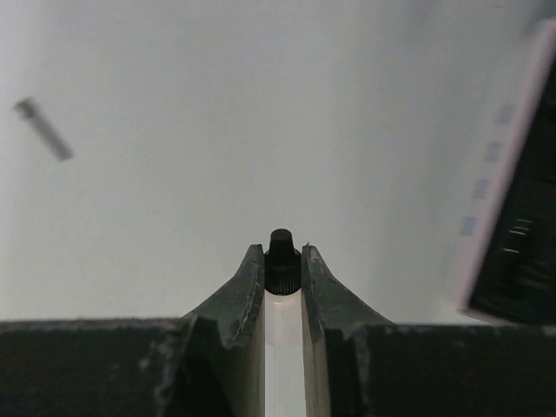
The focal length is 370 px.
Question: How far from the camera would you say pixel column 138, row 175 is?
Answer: About 377 millimeters

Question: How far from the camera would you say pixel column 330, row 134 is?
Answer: About 333 millimeters

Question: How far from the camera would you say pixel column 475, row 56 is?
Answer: About 302 millimeters

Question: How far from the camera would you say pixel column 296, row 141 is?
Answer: About 340 millimeters

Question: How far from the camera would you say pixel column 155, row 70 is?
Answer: About 364 millimeters

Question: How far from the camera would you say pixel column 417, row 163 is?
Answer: About 319 millimeters

